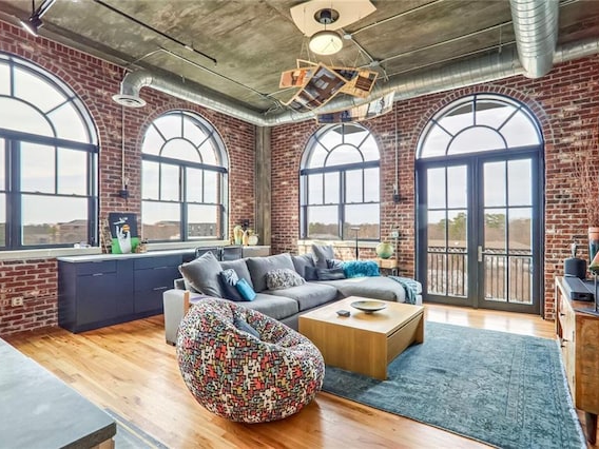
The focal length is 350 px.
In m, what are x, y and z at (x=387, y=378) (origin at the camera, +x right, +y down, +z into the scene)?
(0.72, 1.25, 2.79)

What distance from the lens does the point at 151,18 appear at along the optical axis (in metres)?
3.87

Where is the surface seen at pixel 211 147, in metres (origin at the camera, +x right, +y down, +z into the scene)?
(-1.67, -1.48, 6.64)

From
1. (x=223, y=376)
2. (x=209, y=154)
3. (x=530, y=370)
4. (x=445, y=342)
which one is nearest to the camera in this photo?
(x=223, y=376)

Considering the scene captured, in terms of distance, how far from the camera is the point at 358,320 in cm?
309

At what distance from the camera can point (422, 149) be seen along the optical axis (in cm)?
568

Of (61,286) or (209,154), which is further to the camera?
(209,154)

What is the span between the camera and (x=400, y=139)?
19.0ft

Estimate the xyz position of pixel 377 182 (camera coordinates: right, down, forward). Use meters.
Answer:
(1.39, -0.74, 6.14)

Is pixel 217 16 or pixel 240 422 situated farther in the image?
pixel 217 16

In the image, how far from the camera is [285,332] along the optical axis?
2.68 metres

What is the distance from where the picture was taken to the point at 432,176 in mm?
5589

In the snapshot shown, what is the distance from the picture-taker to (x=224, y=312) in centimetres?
244

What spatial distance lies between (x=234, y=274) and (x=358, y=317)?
1.48m

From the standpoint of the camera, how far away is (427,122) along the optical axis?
5530 millimetres

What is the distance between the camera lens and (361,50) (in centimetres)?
452

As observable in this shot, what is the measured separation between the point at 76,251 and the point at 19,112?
1.79 meters

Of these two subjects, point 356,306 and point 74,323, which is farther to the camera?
point 74,323

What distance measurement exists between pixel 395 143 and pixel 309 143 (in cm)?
182

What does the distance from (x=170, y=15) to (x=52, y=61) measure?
70.9 inches

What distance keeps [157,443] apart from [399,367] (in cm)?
194

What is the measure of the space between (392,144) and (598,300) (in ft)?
13.3

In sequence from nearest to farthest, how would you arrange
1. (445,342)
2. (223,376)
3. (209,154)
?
(223,376) < (445,342) < (209,154)
